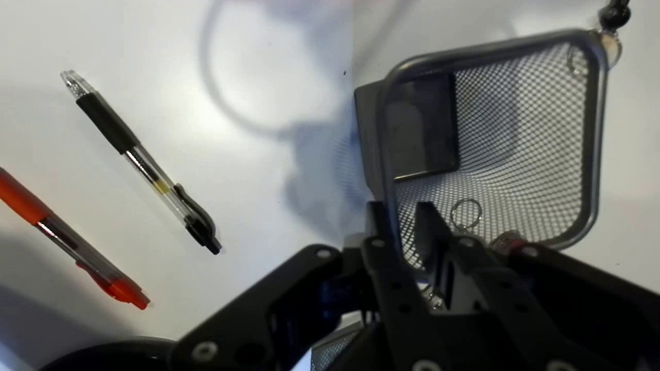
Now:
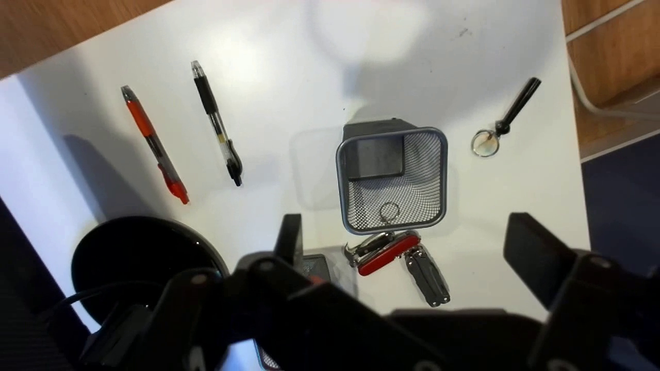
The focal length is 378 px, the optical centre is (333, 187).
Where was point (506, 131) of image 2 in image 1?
[625, 19]
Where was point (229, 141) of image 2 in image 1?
[176, 187]
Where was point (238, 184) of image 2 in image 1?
[216, 251]
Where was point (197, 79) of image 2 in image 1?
[81, 100]
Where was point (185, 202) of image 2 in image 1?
[144, 305]
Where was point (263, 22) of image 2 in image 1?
out of view
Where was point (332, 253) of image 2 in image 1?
hidden
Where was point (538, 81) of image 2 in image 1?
out of view
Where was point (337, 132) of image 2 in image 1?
[345, 114]
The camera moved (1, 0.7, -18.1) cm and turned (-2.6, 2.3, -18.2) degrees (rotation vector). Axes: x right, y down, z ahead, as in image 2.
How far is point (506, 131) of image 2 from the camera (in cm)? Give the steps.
Match in image 1: (625, 19)
Lens distortion: small
Corrected for the turn = (625, 19) rotated by (2.6, -2.3, 18.2) degrees = (645, 101)
Parallax in x = 645 - 506 = 139 px
Pixels from centre = 645 - 333 = 312 px
Depth = (focal length · move right - pixels from centre · move ahead) / parallax = (378 · 1 - 312 · (-18.1)) / 139 = (378 - (-5647.2)) / 139 = 6025.2 / 139 = 43.3 cm
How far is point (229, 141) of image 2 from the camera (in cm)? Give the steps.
Match in image 1: (176, 187)
Lens distortion: small
Corrected for the turn = (176, 187) rotated by (2.6, -2.3, 18.2) degrees = (168, 117)
Parallax in x = 168 - 229 = -61 px
Pixels from centre = 168 - 333 = -165 px
Depth = (focal length · move right - pixels from centre · move ahead) / parallax = (378 · 1 - (-165) · (-18.1)) / (-61) = (378 - 2986.5) / (-61) = -2608.5 / (-61) = 42.8 cm
